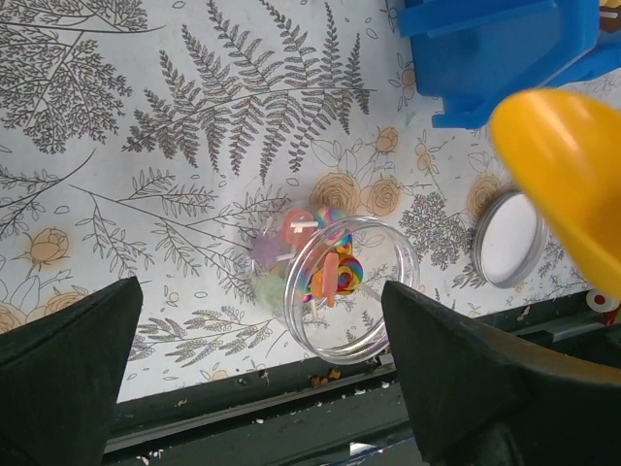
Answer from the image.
Q1. How far would the fingers have to move in a straight line to touch the lid at 511,230 in centimetres? Digits only.
A1. 30.8

Q2. What's the lateral misalignment of the jar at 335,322 relative to the jaws in centimetres?
A2. 5.4 right

Q3. how far till the fingertips are even with the yellow scoop
In centimetres, please. Digits only.
A3. 6.8

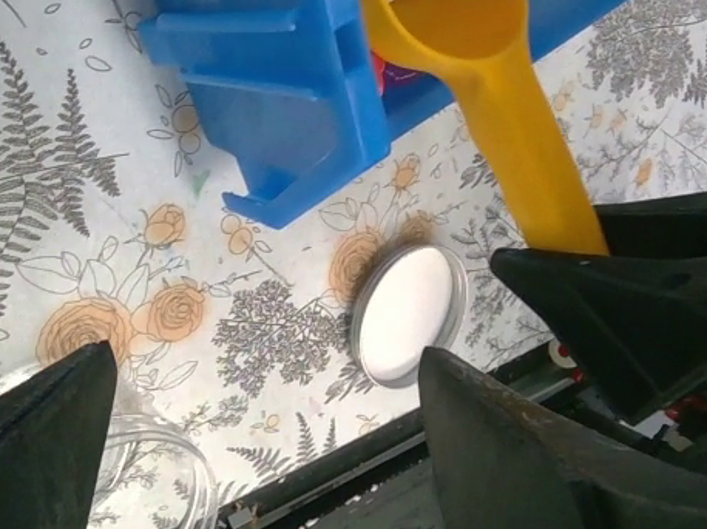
Q4. How far would the fingers have to move in a straight line to touch the scoop in centimetres? Digits only.
A4. 13.4

Q5. What's the lateral misalignment of the blue bin at 255,30 relative to the jaws in centimetres?
A5. 0.3 left

Q6. how far till the fingertips are even with the blue bin at 255,30
In centimetres, please. Digits only.
A6. 7.7

